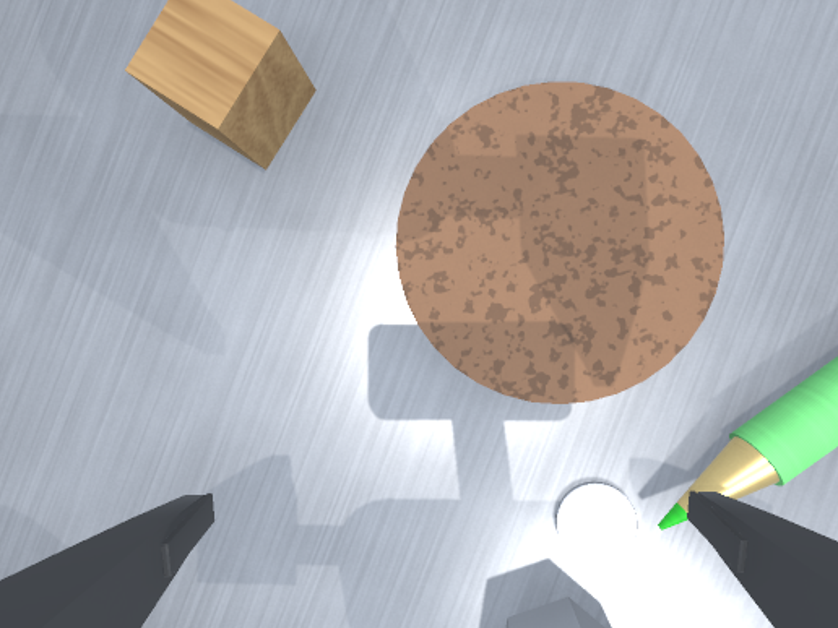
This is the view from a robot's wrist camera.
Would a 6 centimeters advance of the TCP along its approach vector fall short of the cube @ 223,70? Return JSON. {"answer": false}
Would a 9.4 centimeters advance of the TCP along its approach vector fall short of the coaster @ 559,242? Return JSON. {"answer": false}
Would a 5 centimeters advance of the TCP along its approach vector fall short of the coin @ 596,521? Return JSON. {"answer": false}
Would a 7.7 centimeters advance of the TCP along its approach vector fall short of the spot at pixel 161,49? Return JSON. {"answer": false}
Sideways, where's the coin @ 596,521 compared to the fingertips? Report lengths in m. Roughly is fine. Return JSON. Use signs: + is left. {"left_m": -0.04}
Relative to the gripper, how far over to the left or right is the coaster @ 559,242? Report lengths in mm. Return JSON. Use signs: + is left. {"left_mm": -32}
